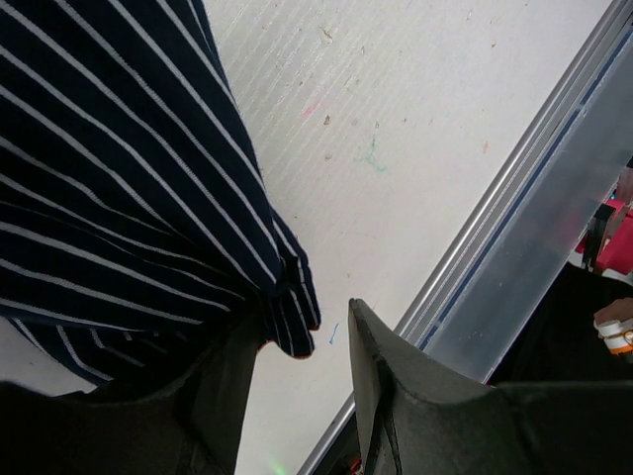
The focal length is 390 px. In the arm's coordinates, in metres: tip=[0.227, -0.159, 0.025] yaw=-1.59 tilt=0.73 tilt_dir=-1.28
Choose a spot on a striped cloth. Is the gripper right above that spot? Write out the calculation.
Striped cloth: at (141, 232)
Spot straight below the gripper: (264, 271)
Error right in the picture ≈ -0.045 m
Error up in the picture ≈ 0.050 m
Picture right, in the arm's axes = (cos(yaw), sin(yaw)) = (cos(-1.59), sin(-1.59)) = (-0.019, -1.000)
Picture up, in the arm's axes = (-sin(yaw), cos(yaw)) = (1.000, -0.019)
Move = error right × picture right + error up × picture up = -0.045 × (-0.019, -1.000) + 0.050 × (1.000, -0.019) = (0.051, 0.044) m
Goal = tip + move = (0.227, -0.159) + (0.051, 0.044) = (0.278, -0.115) m
Length of the move = √(0.051² + 0.044²) = 0.067 m
Lined up (within 0.02 m)? 0.067 ≥ 0.02, so no
